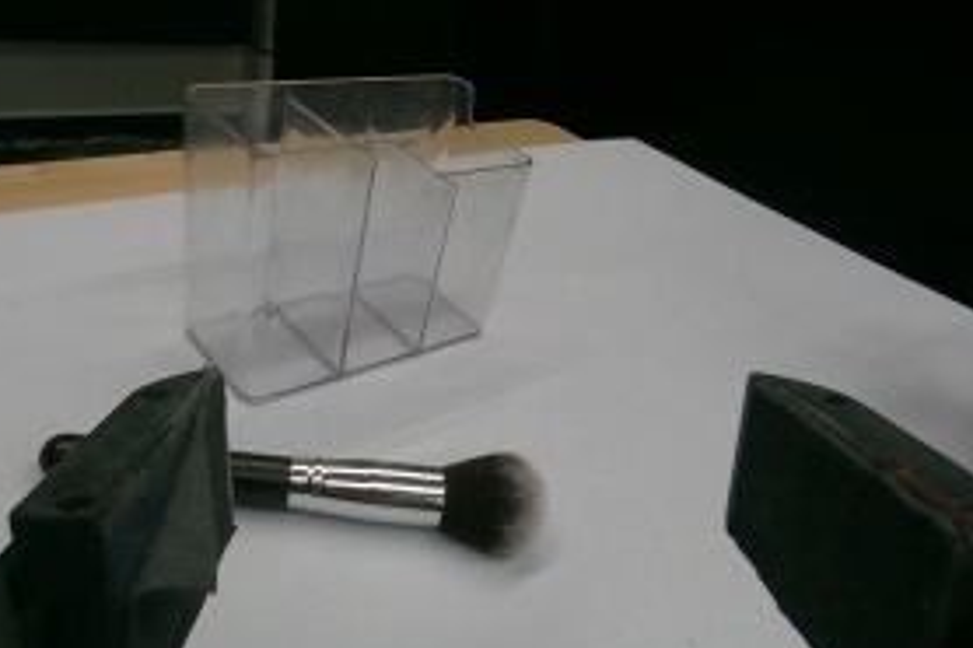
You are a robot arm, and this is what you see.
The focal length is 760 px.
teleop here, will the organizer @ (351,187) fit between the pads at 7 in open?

Yes

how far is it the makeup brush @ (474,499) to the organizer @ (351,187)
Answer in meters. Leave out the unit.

0.112

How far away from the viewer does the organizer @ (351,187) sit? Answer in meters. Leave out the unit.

0.257

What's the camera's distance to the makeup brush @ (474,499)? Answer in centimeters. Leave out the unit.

25.0

